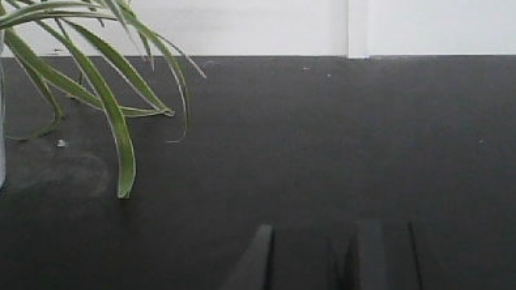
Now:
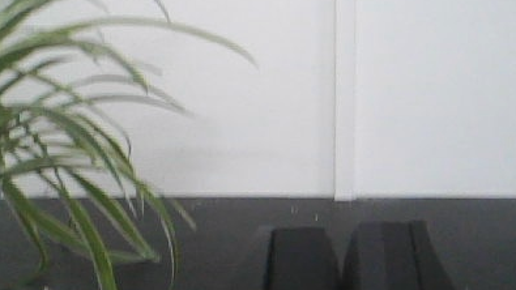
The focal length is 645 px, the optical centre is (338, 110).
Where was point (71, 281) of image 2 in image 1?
[86, 133]
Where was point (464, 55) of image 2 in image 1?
out of view
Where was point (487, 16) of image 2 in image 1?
out of view
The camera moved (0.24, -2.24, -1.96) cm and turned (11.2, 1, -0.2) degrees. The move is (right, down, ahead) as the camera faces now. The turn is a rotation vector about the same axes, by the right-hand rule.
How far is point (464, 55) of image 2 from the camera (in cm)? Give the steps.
Same point in image 1: out of view, so can't triangulate
Depth by eye ≈ 84.4 cm
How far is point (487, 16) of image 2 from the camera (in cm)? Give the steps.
Same point in image 1: out of view, so can't triangulate
Depth by eye ≈ 83.5 cm
